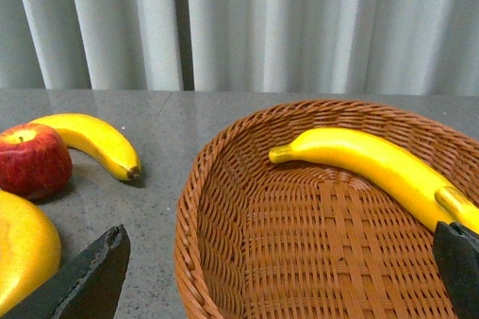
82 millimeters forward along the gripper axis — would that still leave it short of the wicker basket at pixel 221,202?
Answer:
Yes.
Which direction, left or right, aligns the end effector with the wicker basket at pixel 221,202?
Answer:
left
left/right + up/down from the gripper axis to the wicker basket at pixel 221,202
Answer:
Left: 23 millimeters, then down: 123 millimeters.
